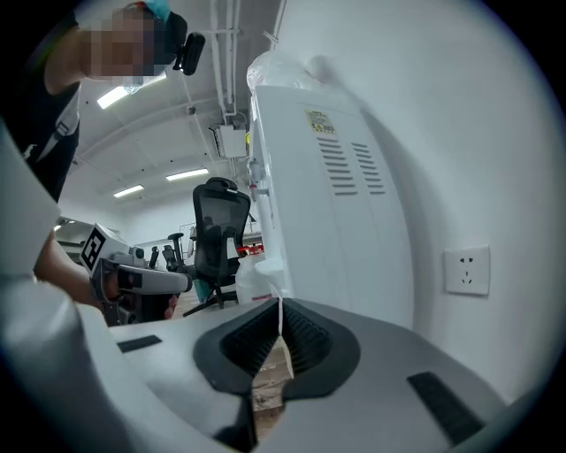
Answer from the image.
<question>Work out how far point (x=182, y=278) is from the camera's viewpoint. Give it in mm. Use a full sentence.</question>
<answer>From the viewpoint of this photo, point (x=182, y=278) is 140 mm away.</answer>
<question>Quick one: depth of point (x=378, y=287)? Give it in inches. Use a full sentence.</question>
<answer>The range from the camera to point (x=378, y=287) is 7.4 in.</answer>
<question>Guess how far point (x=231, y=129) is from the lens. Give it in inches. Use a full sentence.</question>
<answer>Relative to the camera, point (x=231, y=129) sits at a depth of 84.6 in.</answer>
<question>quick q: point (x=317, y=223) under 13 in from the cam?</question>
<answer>Yes.</answer>
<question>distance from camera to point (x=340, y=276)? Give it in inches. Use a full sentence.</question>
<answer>In this image, the depth of point (x=340, y=276) is roughly 6.8 in.</answer>
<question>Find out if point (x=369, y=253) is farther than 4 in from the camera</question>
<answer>Yes.</answer>
